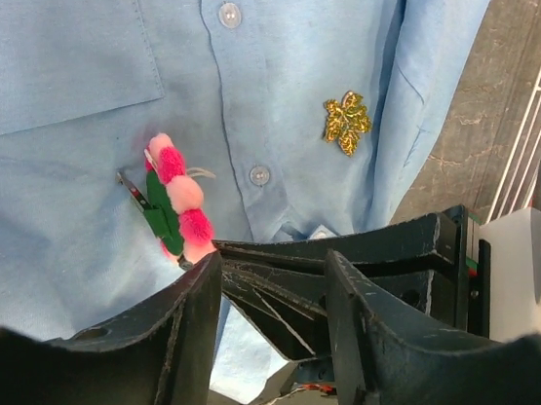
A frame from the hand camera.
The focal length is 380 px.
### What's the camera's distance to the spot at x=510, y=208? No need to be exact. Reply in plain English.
In this image, the depth of the spot at x=510, y=208 is roughly 473 mm.

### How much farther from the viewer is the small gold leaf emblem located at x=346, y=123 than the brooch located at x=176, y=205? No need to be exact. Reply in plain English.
The difference in camera distance, the small gold leaf emblem located at x=346, y=123 minus the brooch located at x=176, y=205, is 87 mm.

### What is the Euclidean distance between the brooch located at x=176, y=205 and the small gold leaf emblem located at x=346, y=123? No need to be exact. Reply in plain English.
distance from the brooch located at x=176, y=205 to the small gold leaf emblem located at x=346, y=123 is roughly 141 mm

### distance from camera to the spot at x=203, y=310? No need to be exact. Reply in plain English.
The distance from the camera to the spot at x=203, y=310 is 108 mm.

